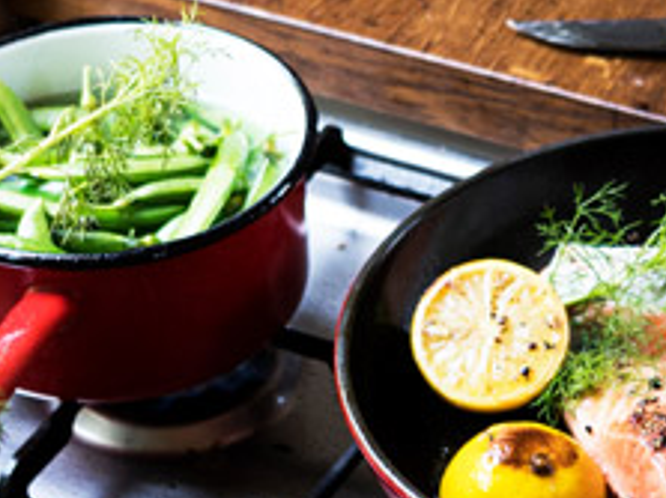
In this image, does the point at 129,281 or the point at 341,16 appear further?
the point at 341,16

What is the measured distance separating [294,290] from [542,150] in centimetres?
15

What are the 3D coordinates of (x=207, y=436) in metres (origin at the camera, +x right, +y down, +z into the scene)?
(-0.06, 0.09, 1.08)

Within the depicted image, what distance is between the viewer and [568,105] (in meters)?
1.19

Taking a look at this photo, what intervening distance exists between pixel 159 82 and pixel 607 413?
266 mm

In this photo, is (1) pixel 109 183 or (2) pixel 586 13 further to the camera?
(2) pixel 586 13

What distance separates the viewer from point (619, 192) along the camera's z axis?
110cm

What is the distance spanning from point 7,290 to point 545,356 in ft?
0.82

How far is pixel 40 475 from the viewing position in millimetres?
1060

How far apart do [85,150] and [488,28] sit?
0.99ft

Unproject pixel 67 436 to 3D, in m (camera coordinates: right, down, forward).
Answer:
(-0.13, 0.09, 1.04)

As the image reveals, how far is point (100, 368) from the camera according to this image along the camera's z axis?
1.00 metres

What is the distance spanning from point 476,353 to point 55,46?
29cm

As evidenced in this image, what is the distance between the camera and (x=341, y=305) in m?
1.07

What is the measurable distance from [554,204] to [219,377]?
0.20 metres

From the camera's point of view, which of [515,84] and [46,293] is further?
[515,84]

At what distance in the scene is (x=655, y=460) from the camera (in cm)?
94

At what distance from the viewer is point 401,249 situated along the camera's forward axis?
1.05 meters

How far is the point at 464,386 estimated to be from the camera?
994 millimetres

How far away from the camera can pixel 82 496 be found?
3.43 ft

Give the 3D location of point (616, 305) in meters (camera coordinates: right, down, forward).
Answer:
(0.14, 0.03, 1.03)
